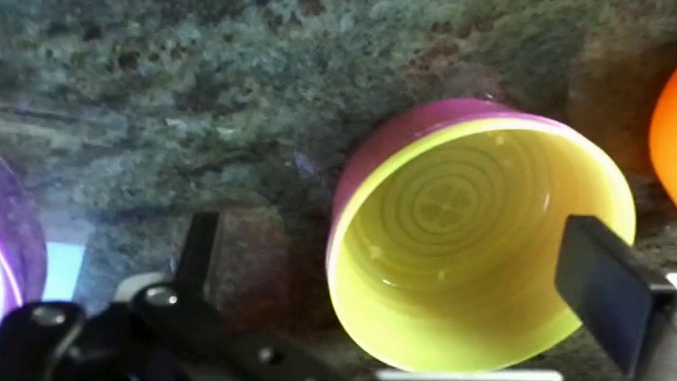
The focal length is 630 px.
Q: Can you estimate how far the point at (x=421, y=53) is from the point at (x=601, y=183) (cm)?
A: About 8.5 cm.
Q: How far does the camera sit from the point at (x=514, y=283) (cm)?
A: About 29.8 cm.
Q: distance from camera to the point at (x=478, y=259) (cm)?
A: About 30.6 cm.
